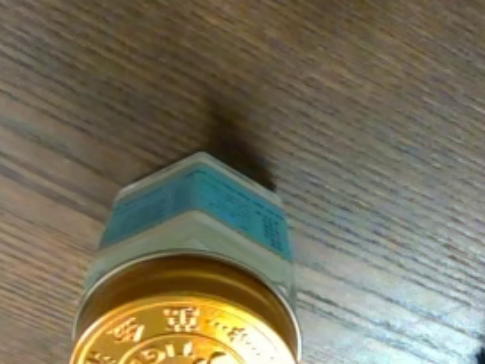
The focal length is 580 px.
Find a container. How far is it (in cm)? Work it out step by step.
Location: (186, 329)
Opposite edges: (82, 298), (293, 298)
Size in the image = 293 - 82 = 211 px
Physical size ~ 3.6 cm
Distance from the camera = focal length * physical size / size in the image = 580 * 3.6 / 211 = 9.9 cm
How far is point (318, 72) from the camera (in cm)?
13.0
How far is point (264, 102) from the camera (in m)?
0.133
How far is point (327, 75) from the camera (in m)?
0.131
